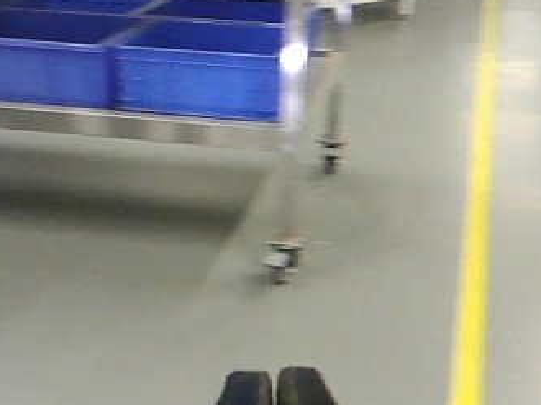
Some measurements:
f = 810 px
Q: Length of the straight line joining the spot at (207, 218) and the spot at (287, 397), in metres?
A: 2.26 m
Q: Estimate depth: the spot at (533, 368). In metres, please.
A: 1.69 m
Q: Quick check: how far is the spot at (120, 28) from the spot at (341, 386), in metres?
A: 1.21 m
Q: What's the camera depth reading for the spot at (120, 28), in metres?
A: 2.27 m
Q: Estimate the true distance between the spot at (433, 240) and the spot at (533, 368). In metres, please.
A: 0.60 m
